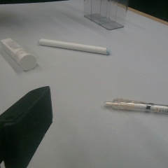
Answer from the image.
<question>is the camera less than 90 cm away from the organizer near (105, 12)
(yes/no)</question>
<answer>Yes</answer>
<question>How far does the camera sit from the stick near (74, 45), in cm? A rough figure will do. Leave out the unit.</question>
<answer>30</answer>
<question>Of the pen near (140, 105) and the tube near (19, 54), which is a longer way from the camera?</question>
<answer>tube</answer>
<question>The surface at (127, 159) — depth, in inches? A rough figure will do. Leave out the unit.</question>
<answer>6</answer>
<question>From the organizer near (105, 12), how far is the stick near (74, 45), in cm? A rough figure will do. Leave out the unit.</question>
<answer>17</answer>
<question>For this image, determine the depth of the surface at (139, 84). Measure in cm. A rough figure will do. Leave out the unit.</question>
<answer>24</answer>
